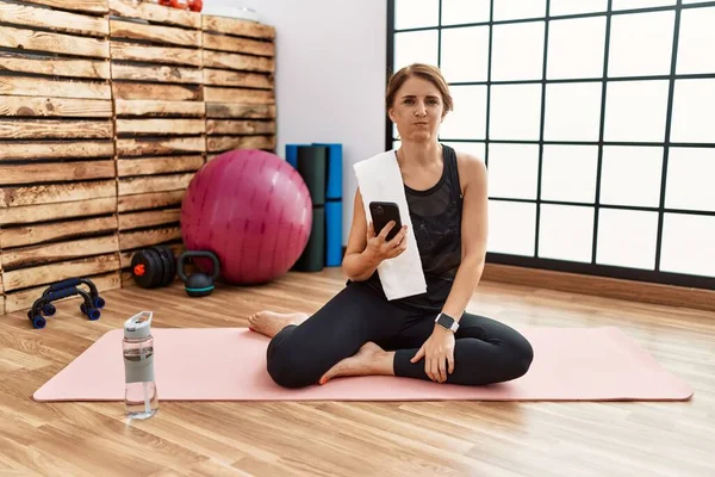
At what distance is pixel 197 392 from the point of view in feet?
6.54

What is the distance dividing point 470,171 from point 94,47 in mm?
2035

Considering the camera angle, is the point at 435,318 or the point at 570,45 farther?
the point at 570,45

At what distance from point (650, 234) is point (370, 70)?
1.73 meters

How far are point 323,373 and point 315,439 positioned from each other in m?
0.35

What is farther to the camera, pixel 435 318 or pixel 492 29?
pixel 492 29

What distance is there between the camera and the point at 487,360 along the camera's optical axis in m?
1.96

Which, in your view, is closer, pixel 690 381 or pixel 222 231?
pixel 690 381

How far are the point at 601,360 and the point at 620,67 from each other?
157 cm

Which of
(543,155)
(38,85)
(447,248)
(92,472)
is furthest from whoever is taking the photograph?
(543,155)

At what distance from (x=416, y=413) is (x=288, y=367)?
392mm

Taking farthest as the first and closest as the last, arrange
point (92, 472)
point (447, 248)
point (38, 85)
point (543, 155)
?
1. point (543, 155)
2. point (38, 85)
3. point (447, 248)
4. point (92, 472)

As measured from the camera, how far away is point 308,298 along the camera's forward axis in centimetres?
318

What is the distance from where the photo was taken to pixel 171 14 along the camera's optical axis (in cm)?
352

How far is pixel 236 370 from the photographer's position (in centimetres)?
219

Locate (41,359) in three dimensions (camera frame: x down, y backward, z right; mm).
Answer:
(413, -2311, -1082)

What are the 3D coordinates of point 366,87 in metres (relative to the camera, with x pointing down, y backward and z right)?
(-0.86, -3.86, 0.05)

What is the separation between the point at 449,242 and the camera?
6.82 feet

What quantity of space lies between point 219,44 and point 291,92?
55 centimetres

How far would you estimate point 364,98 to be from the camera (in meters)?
3.88

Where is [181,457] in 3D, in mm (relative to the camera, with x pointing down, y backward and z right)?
(520, -1606, -418)

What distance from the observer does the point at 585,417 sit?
184cm

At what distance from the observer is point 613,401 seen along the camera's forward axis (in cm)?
195
